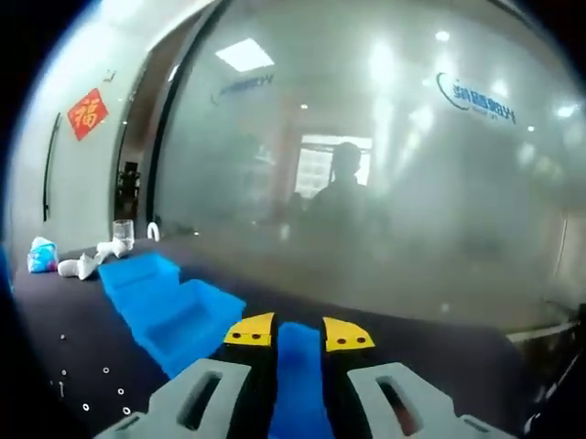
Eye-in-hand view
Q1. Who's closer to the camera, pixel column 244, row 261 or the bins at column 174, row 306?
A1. bins at column 174, row 306

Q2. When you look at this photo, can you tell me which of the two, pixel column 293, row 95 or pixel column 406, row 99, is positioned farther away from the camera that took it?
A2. pixel column 293, row 95

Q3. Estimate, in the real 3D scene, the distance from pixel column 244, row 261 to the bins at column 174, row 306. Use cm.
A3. 25.5

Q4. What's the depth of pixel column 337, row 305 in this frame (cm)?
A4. 39.7

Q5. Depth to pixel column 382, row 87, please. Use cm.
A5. 31.7

